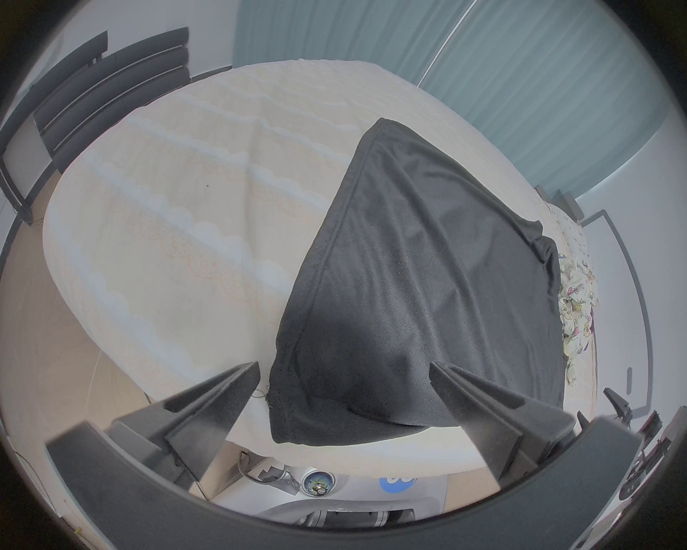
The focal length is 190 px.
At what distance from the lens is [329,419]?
9.1 cm

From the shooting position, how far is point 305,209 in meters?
0.145

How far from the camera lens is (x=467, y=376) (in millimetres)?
64

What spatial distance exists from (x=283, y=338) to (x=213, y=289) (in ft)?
0.175

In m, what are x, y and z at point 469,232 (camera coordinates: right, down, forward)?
(0.161, -0.054, 0.203)

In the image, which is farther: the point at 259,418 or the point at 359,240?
the point at 359,240

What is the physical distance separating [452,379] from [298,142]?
9.49 inches

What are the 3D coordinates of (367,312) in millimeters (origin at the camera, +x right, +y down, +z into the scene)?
(17, 25, 122)

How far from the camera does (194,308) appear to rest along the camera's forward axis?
0.093 m

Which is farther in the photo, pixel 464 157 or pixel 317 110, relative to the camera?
pixel 464 157

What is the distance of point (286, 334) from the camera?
102 mm

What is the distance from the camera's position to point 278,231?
130 millimetres

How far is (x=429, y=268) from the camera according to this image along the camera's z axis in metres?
0.154

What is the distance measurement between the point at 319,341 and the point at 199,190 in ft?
0.487

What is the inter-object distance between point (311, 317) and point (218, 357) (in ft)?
0.199

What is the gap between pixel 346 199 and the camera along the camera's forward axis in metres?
0.163

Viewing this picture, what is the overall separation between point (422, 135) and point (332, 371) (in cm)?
43.3

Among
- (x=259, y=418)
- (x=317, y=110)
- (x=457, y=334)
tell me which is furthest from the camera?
(x=317, y=110)

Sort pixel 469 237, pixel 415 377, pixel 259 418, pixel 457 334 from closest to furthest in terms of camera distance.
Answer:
pixel 259 418, pixel 415 377, pixel 457 334, pixel 469 237

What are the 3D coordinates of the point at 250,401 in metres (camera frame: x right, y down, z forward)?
(-0.053, 0.073, 0.088)

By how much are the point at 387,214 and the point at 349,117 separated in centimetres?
20.3

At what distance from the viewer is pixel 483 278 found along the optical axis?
181 millimetres

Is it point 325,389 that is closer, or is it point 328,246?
point 325,389
